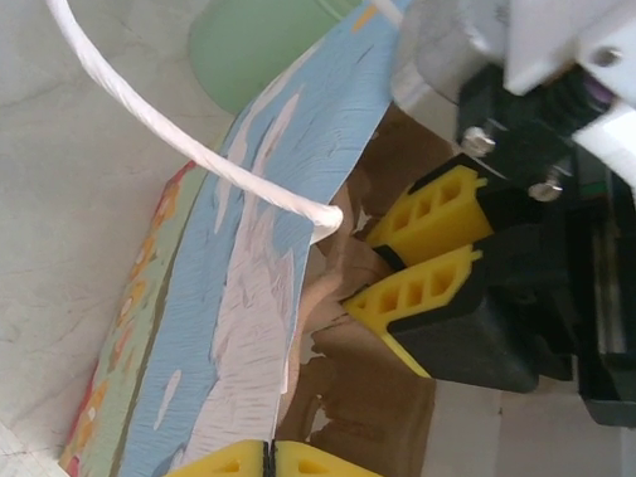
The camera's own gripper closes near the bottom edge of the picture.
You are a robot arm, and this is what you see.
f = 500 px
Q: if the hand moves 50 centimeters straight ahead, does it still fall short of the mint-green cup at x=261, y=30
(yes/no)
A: No
